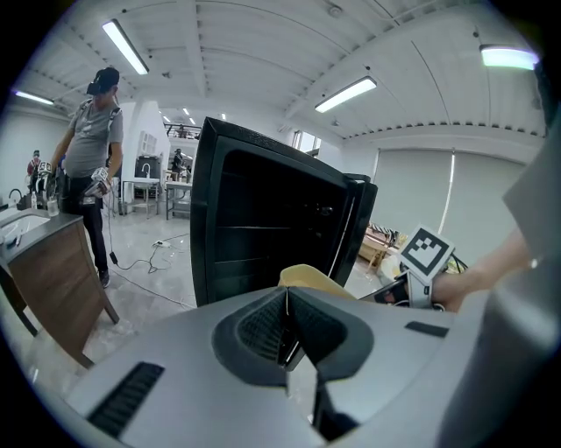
Say how much deeper the point at (x=396, y=178) sits than the point at (x=237, y=143).
Answer:
2.17m
the point at (x=390, y=290) further than 0.09m from cam
Reply YES or NO.
Answer:
YES
Could you estimate how far the point at (x=379, y=222) is from the camera?
Answer:
2.69m
What distance separates the point at (x=360, y=116) from the camera?
Answer:
2.09m
How far is the point at (x=237, y=143) to the point at (x=360, y=116)?
Answer:
3.36m
Find the depth of the point at (x=394, y=150).
Answer:
2.31m
Distance of the point at (x=389, y=242) from the lens?
Answer:
2.13m
